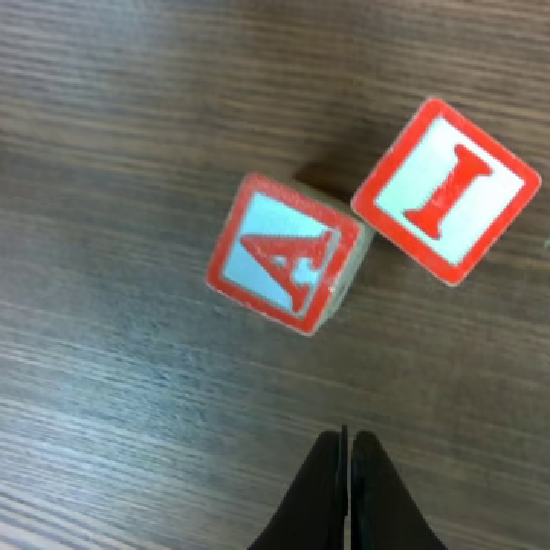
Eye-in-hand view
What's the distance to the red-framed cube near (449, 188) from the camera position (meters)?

It's roughly 0.105 m from the lens.

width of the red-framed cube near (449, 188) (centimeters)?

Roughly 3.0 cm.

